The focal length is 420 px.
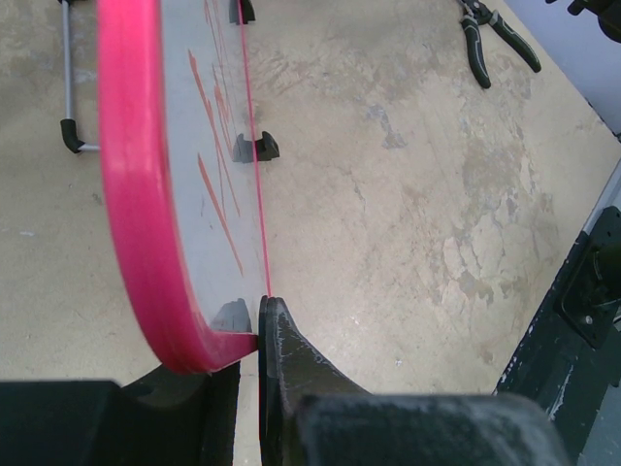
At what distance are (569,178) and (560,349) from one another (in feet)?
0.77

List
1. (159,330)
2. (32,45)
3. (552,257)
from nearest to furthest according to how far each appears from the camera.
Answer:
(159,330) < (32,45) < (552,257)

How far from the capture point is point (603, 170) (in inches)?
24.01

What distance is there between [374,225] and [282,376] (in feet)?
1.12

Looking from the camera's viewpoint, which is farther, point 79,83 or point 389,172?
point 389,172

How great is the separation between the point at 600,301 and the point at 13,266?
23.01 inches

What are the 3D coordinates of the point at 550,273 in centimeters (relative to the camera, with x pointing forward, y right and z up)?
(50.2, 27.8, -4.7)

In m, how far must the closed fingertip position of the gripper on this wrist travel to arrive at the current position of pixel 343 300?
0.23

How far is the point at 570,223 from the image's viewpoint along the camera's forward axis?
543 millimetres

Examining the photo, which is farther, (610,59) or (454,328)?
(610,59)

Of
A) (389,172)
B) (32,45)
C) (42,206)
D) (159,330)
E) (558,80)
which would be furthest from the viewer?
(558,80)

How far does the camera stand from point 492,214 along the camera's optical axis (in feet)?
1.60

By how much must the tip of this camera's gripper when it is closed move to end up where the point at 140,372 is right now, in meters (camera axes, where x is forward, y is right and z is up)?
(0.139, -0.102, -0.074)

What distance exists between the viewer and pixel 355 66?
461 mm

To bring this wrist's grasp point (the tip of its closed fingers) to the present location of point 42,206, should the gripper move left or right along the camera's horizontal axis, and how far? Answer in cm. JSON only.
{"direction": "left", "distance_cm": 17.6}

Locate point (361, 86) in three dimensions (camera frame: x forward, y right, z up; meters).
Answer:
(0.456, 0.054, 0.158)

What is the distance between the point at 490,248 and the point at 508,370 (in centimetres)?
12.8

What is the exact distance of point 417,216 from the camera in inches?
17.25

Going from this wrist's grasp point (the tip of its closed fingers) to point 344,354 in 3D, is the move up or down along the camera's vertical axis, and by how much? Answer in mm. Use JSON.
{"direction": "down", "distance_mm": 79}

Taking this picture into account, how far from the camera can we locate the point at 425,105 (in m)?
0.49

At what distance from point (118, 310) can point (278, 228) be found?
14.6 centimetres

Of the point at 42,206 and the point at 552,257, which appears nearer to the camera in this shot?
the point at 42,206

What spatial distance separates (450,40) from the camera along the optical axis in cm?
54.6

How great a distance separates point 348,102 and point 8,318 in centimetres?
35.9

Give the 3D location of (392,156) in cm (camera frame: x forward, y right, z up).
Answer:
(44.7, 8.5, 8.0)

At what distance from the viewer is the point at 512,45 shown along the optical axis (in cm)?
59.8

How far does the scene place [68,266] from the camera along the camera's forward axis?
285 mm
